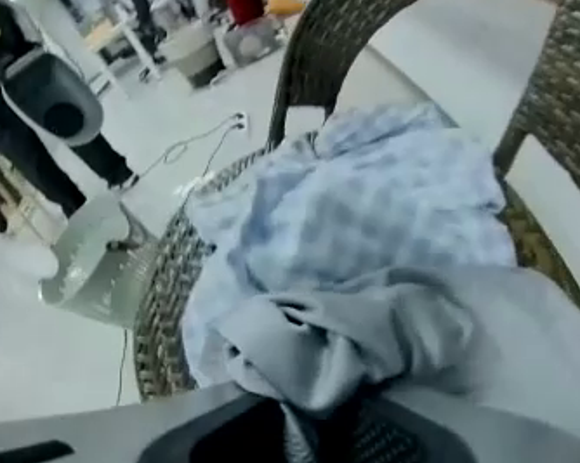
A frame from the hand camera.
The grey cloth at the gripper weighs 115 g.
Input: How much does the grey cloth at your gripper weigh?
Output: 115 g
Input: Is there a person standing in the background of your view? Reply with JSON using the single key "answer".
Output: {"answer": "yes"}
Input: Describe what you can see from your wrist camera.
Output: A woven chair holds a crumpled light blue checked cloth, and a plain grey cloth is bunched up right at the gripper. To the left, a translucent basket stands on a pale floor near a person in dark trousers who has a grey bin-like container in front of them. Cables, a wall or floor socket and some blurry clutter are in the background.
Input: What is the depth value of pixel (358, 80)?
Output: 112.2 cm
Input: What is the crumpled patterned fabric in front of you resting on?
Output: A woven wicker-style chair
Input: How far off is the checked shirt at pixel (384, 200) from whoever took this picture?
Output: 17.6 cm
